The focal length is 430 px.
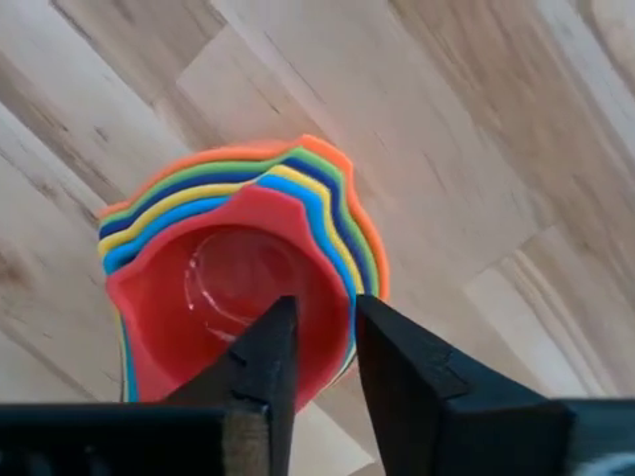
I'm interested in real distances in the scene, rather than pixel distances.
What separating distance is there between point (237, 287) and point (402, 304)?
8.6 centimetres

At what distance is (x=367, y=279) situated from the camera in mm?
119

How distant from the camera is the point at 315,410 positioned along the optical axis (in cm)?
21.1

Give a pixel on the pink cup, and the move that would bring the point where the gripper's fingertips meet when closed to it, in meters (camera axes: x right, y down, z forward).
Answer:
(236, 298), offset (-0.029, 0.000, 0.022)

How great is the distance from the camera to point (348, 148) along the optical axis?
0.165 m

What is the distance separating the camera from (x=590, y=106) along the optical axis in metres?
0.157

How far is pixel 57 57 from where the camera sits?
0.156 metres

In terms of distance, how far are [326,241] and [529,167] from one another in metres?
0.100

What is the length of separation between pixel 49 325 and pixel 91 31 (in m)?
0.137

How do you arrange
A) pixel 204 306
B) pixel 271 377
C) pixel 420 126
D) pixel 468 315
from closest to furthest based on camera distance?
1. pixel 271 377
2. pixel 204 306
3. pixel 420 126
4. pixel 468 315

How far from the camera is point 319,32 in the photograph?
151 mm

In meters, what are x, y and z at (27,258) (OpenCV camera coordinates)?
(-0.133, 0.009, 0.188)

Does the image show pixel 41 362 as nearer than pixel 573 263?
No

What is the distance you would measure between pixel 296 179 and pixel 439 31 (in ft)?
0.283

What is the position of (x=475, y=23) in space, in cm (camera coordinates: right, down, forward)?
(5.4, -7.3, 14.9)

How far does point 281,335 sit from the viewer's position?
80 mm

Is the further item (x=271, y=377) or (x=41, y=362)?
(x=41, y=362)

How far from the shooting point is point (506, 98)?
157mm
